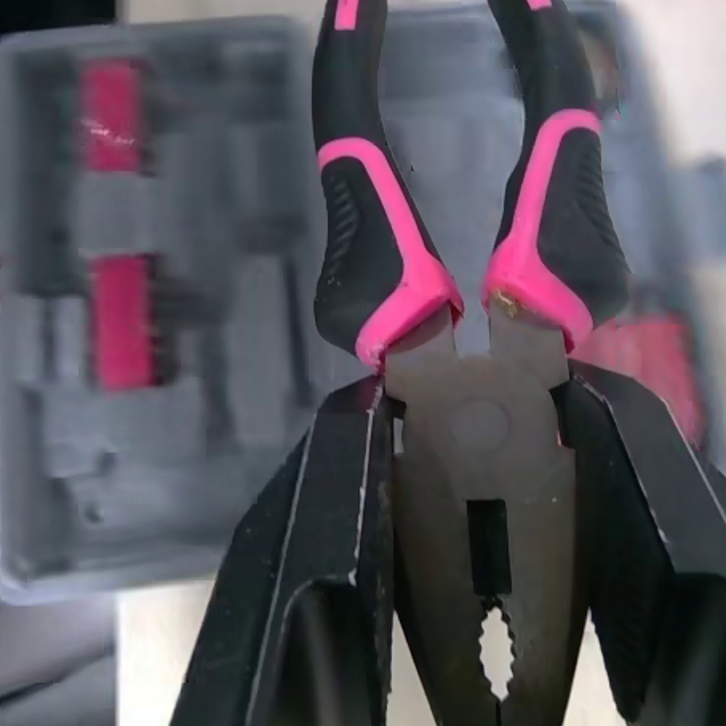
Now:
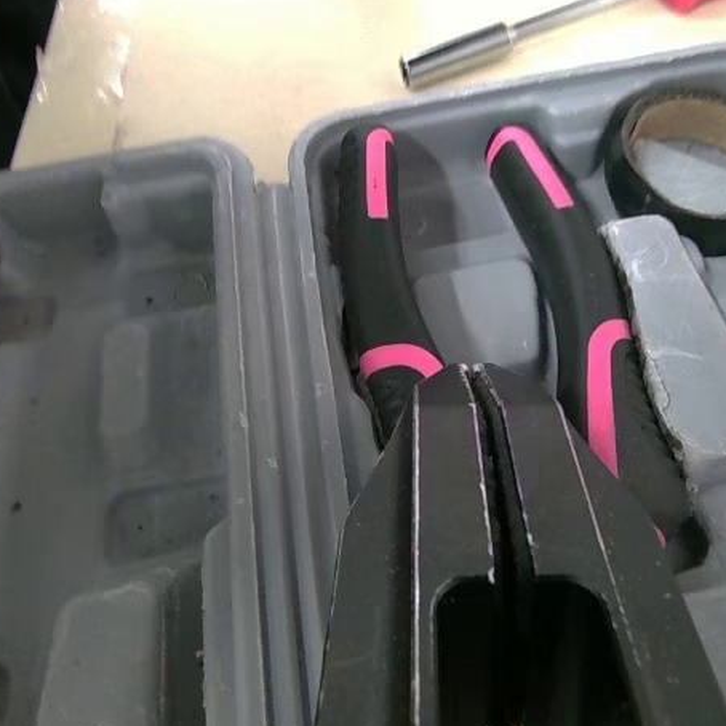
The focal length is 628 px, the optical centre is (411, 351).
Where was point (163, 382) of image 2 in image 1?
[265, 166]
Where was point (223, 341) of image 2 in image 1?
[302, 149]
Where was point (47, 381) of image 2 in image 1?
[197, 157]
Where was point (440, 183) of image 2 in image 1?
[417, 65]
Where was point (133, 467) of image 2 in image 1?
[253, 208]
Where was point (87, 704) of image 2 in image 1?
[253, 302]
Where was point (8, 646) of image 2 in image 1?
[203, 283]
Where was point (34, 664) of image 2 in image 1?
[217, 290]
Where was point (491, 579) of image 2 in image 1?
on the gripper
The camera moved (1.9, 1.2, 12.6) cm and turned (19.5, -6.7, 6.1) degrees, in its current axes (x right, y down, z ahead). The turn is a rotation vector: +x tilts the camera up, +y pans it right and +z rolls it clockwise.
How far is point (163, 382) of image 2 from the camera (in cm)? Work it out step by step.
Match in image 1: (265, 166)
Lens distortion: small
Corrected for the turn = (265, 166) rotated by (-19.5, 6.7, -6.1) degrees = (338, 398)
Shift in x = 338 - 163 = 175 px
Pixels from centre = 338 - 411 = -73 px
Depth = (focal length × move right - pixels from centre × move ahead) / shift = (628 × 1.9 - (-73) × 12.6) / 175 = (1193.2 - (-919.8)) / 175 = 2113 / 175 = 12.1 cm
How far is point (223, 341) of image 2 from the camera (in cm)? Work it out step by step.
Match in image 1: (302, 149)
Lens distortion: small
Corrected for the turn = (302, 149) rotated by (-19.5, 6.7, -6.1) degrees = (372, 378)
Shift in x = 372 - 223 = 149 px
Pixels from centre = 372 - 411 = -39 px
Depth = (focal length × move right - pixels from centre × move ahead) / shift = (628 × 1.9 - (-39) × 12.6) / 149 = (1193.2 - (-491.4)) / 149 = 1684.6 / 149 = 11.3 cm
